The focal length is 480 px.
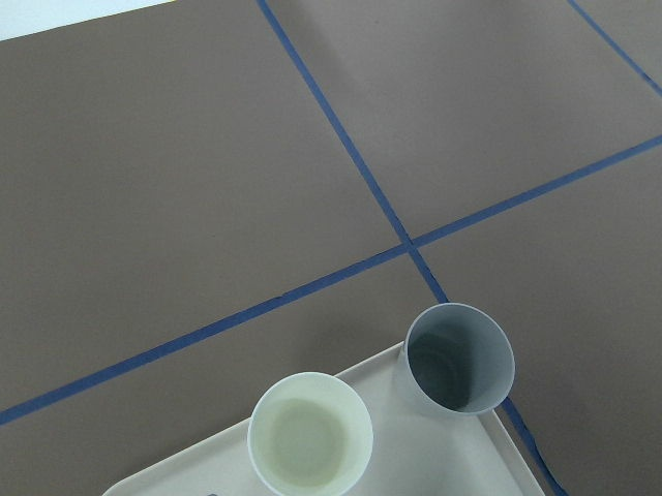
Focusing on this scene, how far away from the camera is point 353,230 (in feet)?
1.51

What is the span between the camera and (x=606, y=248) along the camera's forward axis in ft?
1.57

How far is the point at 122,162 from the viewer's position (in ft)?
1.53

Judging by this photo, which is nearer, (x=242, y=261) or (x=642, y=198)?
(x=242, y=261)

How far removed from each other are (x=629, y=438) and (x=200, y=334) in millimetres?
368

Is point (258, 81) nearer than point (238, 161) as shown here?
No

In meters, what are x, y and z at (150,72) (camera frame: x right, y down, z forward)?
(-0.196, -0.193, 0.520)

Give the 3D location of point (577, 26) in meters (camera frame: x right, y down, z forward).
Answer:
(0.322, -0.294, 0.626)

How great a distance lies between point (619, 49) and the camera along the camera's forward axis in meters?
0.61

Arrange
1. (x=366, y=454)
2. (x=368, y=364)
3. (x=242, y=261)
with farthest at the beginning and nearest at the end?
(x=242, y=261) > (x=368, y=364) > (x=366, y=454)

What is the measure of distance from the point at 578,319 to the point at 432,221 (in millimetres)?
160

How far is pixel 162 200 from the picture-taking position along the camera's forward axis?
0.45m

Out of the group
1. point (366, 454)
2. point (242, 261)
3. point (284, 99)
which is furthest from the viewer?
point (284, 99)

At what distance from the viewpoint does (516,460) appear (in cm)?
38.0

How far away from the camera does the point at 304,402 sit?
382 millimetres

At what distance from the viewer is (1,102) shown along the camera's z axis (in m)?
0.48

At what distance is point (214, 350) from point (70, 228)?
0.17 metres

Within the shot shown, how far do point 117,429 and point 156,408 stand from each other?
3.1 cm

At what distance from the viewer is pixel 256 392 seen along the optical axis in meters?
0.39

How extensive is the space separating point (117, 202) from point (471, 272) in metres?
0.34

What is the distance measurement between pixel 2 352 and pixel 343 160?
1.128ft

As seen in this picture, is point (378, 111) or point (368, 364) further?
point (378, 111)

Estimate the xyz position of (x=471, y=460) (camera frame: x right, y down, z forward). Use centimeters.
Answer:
(11.0, 16.5, 37.8)
